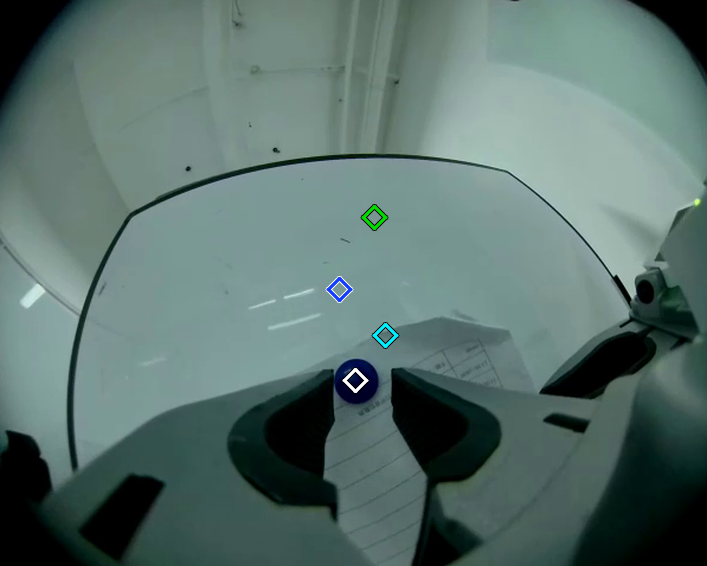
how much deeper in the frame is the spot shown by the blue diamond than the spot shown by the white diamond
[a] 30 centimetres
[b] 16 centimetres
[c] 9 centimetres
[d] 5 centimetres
d

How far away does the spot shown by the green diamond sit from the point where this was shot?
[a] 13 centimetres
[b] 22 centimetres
b

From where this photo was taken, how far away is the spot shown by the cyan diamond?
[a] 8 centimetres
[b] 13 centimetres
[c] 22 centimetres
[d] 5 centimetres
b

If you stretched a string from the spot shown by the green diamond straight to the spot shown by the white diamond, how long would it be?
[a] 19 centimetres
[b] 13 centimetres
a

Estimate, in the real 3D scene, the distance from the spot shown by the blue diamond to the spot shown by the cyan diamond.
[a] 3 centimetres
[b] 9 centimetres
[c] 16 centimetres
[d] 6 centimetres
d

